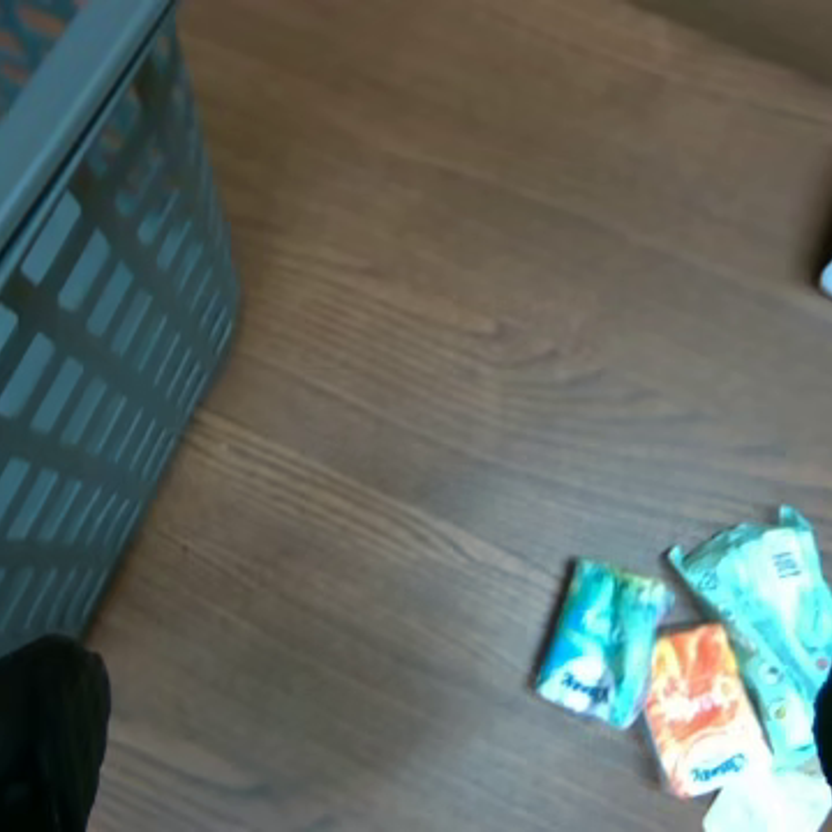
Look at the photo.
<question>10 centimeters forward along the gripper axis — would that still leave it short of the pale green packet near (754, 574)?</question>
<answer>yes</answer>
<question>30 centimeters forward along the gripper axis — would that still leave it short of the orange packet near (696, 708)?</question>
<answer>no</answer>
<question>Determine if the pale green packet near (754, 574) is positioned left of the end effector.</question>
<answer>no</answer>
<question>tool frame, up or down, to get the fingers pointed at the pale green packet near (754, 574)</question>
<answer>down</answer>
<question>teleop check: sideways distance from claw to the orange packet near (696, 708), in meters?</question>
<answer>0.123 to the right</answer>
